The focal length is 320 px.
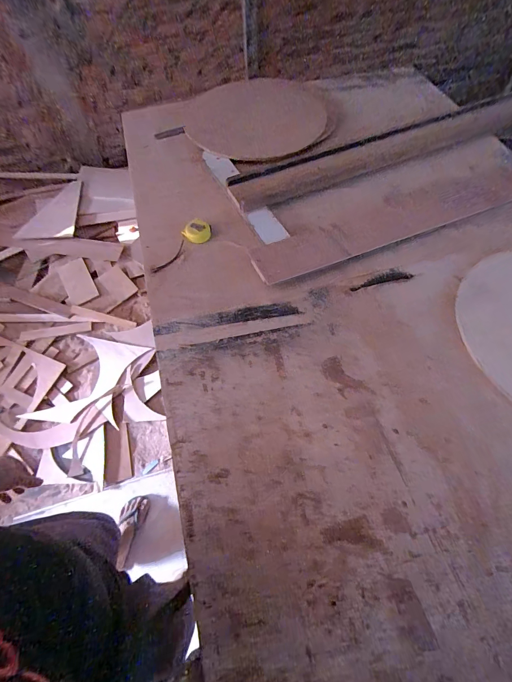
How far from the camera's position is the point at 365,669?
0.456 metres

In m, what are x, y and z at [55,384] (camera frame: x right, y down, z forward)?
(-0.955, 0.209, 1.516)

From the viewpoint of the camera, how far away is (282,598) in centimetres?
50.0

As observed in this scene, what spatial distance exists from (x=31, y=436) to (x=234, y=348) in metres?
1.194

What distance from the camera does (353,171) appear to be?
3.129 ft

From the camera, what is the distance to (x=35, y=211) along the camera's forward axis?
1835mm

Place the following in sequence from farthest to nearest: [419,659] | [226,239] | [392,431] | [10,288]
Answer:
[10,288], [226,239], [392,431], [419,659]

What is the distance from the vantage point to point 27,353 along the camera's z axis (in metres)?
1.540

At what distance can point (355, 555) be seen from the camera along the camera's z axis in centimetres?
52.4

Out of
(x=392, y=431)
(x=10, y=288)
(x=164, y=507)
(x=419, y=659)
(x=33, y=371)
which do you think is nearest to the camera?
(x=419, y=659)

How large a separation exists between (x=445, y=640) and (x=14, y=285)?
214.4cm

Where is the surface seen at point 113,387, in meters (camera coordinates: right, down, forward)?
(-0.662, 0.214, 1.479)

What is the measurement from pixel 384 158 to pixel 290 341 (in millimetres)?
705

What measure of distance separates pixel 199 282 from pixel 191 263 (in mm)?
63

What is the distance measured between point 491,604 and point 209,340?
0.669 metres

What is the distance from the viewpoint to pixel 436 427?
0.636m

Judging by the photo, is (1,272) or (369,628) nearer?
(369,628)

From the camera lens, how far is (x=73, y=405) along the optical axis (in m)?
1.452

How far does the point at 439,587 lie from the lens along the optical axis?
0.501m

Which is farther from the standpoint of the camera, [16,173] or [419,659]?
[16,173]

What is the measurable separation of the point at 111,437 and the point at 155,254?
1072 mm

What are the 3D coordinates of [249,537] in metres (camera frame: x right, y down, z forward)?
(-0.011, 0.335, 0.541)

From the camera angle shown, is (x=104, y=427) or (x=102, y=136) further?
(x=102, y=136)
